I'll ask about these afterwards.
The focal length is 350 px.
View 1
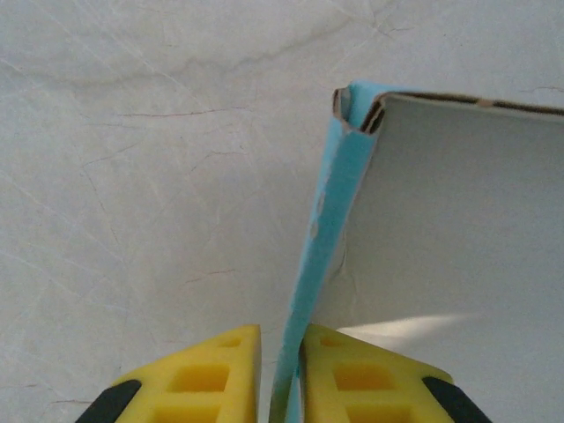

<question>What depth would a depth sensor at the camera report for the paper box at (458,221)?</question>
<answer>13.4 cm</answer>
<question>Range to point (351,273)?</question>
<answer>13.0 cm</answer>
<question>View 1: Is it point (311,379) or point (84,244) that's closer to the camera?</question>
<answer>Point (311,379)</answer>
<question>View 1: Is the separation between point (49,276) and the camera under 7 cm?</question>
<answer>No</answer>
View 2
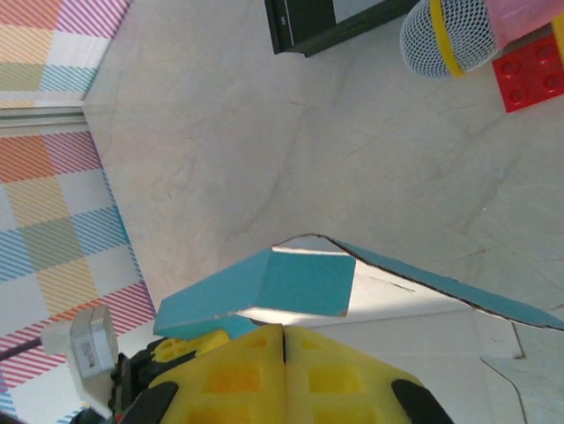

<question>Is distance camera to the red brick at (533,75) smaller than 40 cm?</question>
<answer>Yes</answer>
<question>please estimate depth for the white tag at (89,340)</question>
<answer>25.1 cm</answer>
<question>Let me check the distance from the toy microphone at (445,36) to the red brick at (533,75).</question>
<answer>5.3 cm</answer>
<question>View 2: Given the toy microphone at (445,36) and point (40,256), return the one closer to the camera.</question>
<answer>The toy microphone at (445,36)</answer>
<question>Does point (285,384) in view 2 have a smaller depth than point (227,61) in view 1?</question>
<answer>Yes</answer>
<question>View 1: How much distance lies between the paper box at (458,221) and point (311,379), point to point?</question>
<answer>9.9 cm</answer>
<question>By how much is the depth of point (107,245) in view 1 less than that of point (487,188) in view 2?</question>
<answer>11.8 cm</answer>
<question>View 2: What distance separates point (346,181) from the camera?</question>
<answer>31.0 cm</answer>
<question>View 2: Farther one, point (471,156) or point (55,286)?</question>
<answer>Point (55,286)</answer>
